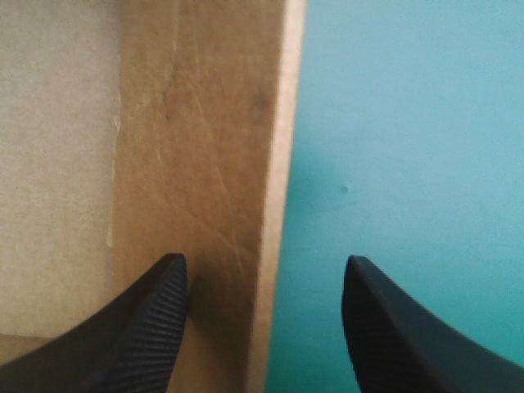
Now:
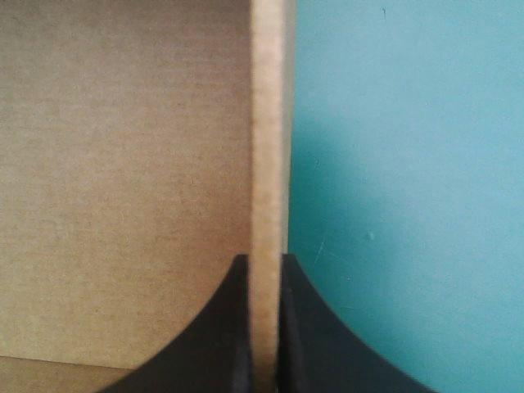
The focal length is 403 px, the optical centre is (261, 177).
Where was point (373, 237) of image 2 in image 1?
[339, 189]
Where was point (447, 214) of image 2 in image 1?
[442, 150]
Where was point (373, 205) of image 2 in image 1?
[340, 142]
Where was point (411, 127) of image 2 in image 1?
[399, 14]
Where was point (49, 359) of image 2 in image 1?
out of view
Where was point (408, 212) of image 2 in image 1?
[389, 149]
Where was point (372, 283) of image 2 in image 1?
[337, 253]
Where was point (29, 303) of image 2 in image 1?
out of view
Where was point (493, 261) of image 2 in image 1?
[495, 210]
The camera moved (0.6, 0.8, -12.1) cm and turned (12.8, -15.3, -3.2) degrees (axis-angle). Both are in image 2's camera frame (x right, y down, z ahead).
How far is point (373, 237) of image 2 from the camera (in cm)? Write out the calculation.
Match in image 1: (339, 189)
Lens distortion: small
Without the rotation = (339, 189) rotated by (-12.8, 15.3, 3.2) degrees = (462, 296)
Parallax in x = 462 - 373 = 89 px
Pixels from centre = 462 - 261 = 201 px
Depth = (focal length × move right - pixels from centre × move ahead) / parallax = (403 × 0.6 - 201 × (-12.1)) / 89 = (241.8 - (-2432.1)) / 89 = 2673.9 / 89 = 30.0 cm
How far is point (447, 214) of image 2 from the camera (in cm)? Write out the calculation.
Match in image 1: (442, 150)
Lens distortion: small
Without the rotation = (442, 150) rotated by (-12.8, 15.3, 3.2) degrees = (596, 260)
Parallax in x = 596 - 447 = 149 px
Pixels from centre = 596 - 261 = 335 px
Depth = (focal length × move right - pixels from centre × move ahead) / parallax = (403 × 0.6 - 335 × (-12.1)) / 149 = (241.8 - (-4053.5)) / 149 = 4295.3 / 149 = 28.8 cm
